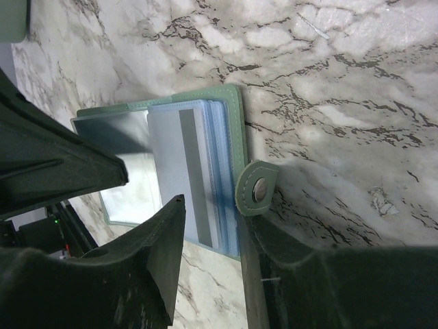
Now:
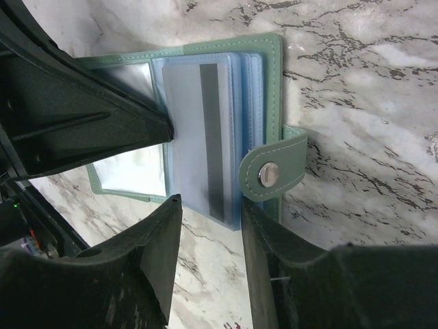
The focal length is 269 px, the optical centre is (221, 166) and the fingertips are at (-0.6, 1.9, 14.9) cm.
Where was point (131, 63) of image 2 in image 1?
[135, 110]
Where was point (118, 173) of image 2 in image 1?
[125, 207]
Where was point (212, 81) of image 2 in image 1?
[190, 124]
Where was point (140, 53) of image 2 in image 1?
[143, 101]
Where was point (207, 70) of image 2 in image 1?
[185, 114]
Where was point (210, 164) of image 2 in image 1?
[194, 195]
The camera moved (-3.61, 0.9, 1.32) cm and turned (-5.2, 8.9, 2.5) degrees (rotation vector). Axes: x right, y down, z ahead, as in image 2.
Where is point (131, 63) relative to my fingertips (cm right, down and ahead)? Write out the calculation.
Same point in image 1: (135, 110)
Lens distortion: small
Corrected for the turn = (135, 110) rotated by (5.2, -8.9, -2.5) degrees = (80, 84)
Disparity in x = 80 - 131 = -51 px
Pixels from centre = 80 - 221 = -141 px
Depth = (focal length · move right - pixels from centre · move ahead) / disparity = (269 · (-3.61) - (-141) · 1.32) / (-51) = (-971.09 - (-186.12)) / (-51) = -784.97 / (-51) = 15.4 cm
Right of the camera = (x - centre x) · depth / focal length = (131 - 221) · 15.4 / 269 = -5.2 cm
Down from the camera = (y - centre y) · depth / focal length = (63 - 166) · 15.4 / 269 = -5.9 cm
From the fingertips = (right, down, depth) - fingertips = (-5.2, -5.9, 15.4) - (-0.6, 1.9, 14.9) = (-4.6, -7.8, 0.5) cm
Between the fingers? no
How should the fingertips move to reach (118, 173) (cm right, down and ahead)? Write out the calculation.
Same point in image 1: (125, 207)
Lens distortion: small
Corrected for the turn = (125, 207) rotated by (5.2, -8.9, -2.5) degrees = (78, 190)
Disparity in x = 78 - 118 = -40 px
Pixels from centre = 78 - 221 = -143 px
Depth = (focal length · move right - pixels from centre · move ahead) / disparity = (269 · (-3.61) - (-143) · 1.32) / (-40) = (-971.09 - (-188.76)) / (-40) = -782.33 / (-40) = 19.6 cm
Right of the camera = (x - centre x) · depth / focal length = (118 - 221) · 19.6 / 269 = -7.5 cm
Down from the camera = (y - centre y) · depth / focal length = (173 - 166) · 19.6 / 269 = 0.5 cm
From the fingertips = (right, down, depth) - fingertips = (-7.5, 0.5, 19.6) - (-0.6, 1.9, 14.9) = (-6.9, -1.4, 4.7) cm
Between the fingers? no
